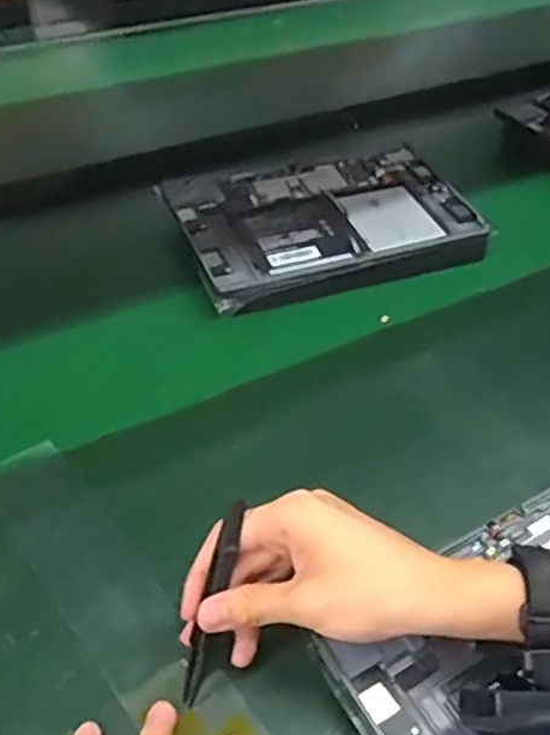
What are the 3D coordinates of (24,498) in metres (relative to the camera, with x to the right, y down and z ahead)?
(-0.150, 0.083, 0.459)

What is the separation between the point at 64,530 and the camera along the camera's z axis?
1.454ft

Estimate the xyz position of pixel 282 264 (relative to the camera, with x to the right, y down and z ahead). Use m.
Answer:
(0.009, -0.081, 0.613)

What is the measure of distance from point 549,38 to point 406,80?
0.895 ft

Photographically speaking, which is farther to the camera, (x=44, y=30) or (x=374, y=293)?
(x=44, y=30)

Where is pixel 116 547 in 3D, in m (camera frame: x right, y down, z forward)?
(-0.091, 0.108, 0.434)

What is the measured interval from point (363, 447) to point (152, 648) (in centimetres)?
19.2

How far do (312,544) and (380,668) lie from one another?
0.259ft

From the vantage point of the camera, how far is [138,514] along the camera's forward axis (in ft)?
1.474

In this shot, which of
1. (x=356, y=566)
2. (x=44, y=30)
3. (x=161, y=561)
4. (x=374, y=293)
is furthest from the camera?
(x=44, y=30)

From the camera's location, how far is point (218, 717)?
1.209 feet

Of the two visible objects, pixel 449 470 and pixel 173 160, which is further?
pixel 173 160

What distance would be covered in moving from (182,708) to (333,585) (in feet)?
0.357

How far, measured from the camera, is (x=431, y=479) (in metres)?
0.487

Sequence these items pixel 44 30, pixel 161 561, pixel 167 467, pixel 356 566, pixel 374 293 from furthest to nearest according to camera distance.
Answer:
1. pixel 44 30
2. pixel 374 293
3. pixel 167 467
4. pixel 161 561
5. pixel 356 566

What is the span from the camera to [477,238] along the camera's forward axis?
0.644m

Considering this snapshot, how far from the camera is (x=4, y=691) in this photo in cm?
38.6

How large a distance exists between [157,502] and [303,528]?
0.138 m

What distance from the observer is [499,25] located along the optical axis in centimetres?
134.0

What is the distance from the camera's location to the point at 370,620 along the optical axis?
1.088ft

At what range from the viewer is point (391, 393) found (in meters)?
0.524

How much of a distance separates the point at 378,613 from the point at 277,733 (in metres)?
0.093

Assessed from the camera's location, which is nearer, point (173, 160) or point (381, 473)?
point (381, 473)
